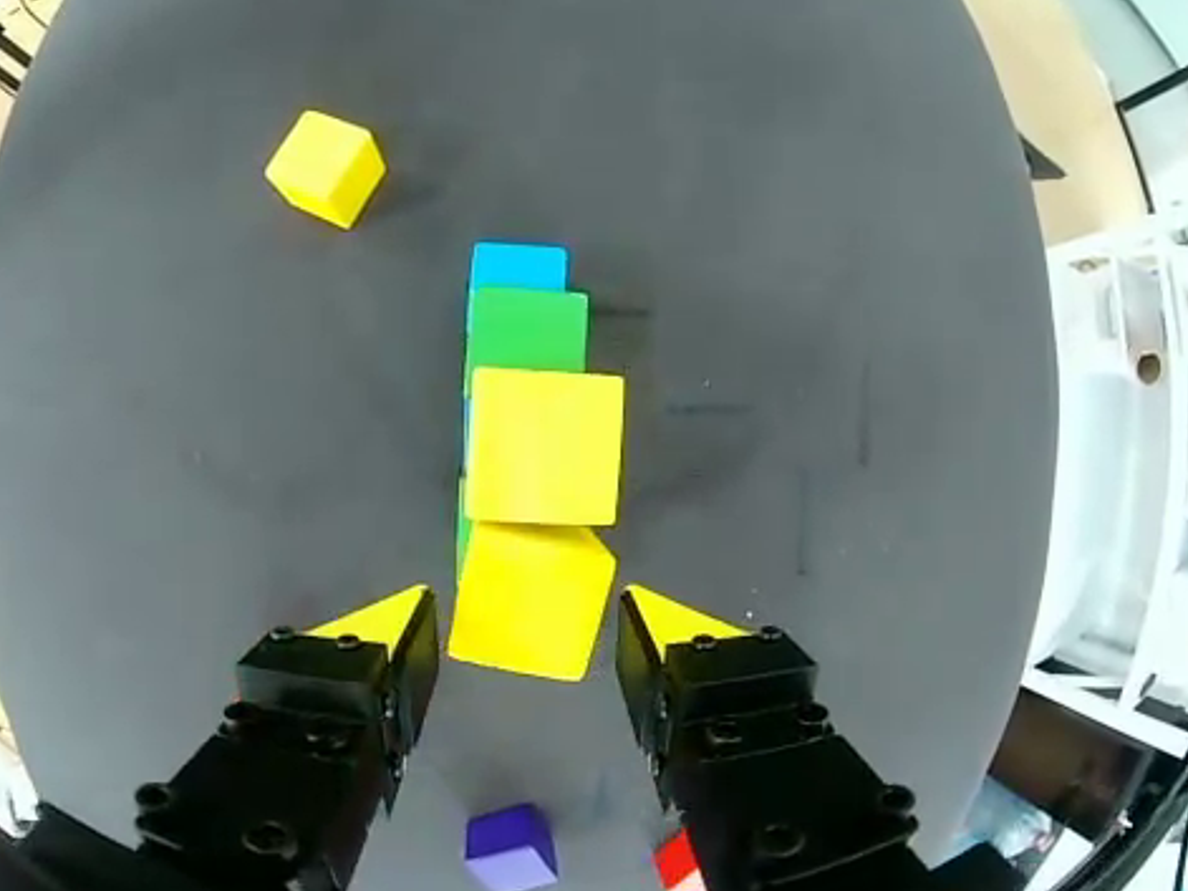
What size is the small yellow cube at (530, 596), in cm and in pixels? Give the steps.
Physical size ≈ 2.9 cm
Edge pixels: (459, 581), (603, 612)
Size in pixels = √((603 − 459)² + (612 − 581)²) = 147 px
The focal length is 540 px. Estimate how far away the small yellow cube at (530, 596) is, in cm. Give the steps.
Distance = focal length × physical size ÷ size in pixels = 540 × 2.9 ÷ 147 = 10.7 cm
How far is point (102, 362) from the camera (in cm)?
17.9
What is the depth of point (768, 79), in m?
0.202
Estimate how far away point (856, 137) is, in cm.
20.4
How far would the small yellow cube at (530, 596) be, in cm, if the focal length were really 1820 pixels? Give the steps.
Distance = focal length × physical size ÷ size in pixels = 1820 × 2.9 ÷ 147 = 35.9 cm
